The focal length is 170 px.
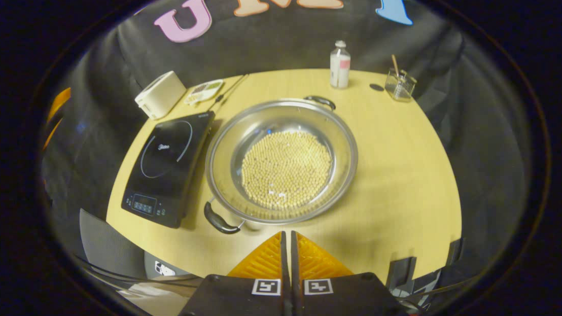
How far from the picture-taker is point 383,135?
34.2 cm

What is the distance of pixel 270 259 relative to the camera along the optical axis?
0.294ft

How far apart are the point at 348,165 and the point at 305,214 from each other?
121 mm

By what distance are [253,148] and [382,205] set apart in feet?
1.02

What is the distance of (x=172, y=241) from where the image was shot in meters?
0.27

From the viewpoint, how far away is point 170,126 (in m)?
0.42

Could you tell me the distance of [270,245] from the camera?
0.11 metres

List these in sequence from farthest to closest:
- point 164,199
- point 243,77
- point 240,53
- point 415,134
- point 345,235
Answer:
point 243,77 → point 240,53 → point 415,134 → point 164,199 → point 345,235

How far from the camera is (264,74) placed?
1.944 ft

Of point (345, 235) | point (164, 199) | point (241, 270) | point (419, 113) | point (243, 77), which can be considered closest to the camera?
point (241, 270)

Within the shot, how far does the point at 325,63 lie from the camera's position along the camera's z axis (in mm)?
536

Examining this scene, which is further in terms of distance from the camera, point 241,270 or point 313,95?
point 313,95

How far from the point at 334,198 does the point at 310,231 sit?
82 mm

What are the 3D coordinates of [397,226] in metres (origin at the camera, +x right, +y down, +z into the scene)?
(0.221, 0.143, 0.222)

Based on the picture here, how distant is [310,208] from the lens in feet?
0.84

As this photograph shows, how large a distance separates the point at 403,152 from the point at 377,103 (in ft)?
0.67

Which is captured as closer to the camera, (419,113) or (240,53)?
(419,113)

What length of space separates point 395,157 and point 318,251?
0.32 metres

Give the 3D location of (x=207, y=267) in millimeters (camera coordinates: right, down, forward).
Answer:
(-154, 248, 232)

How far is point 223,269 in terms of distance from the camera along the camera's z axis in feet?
0.75

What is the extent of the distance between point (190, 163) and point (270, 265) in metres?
0.32

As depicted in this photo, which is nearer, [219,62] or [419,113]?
[419,113]

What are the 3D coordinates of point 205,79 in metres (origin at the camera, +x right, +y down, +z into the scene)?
(-0.354, -0.422, 0.624)
